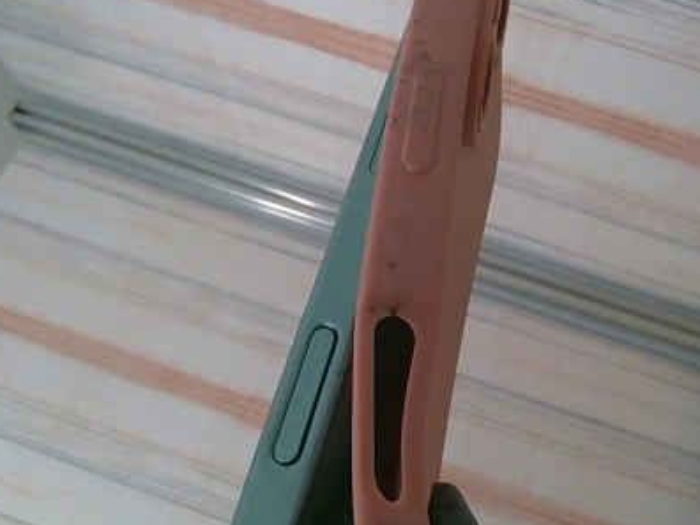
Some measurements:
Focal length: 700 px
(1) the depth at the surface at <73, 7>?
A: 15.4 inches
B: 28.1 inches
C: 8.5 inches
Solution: B
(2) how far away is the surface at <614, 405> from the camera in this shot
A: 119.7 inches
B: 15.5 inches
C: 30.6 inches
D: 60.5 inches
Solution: C
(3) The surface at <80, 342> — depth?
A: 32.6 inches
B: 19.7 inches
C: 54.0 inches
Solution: A
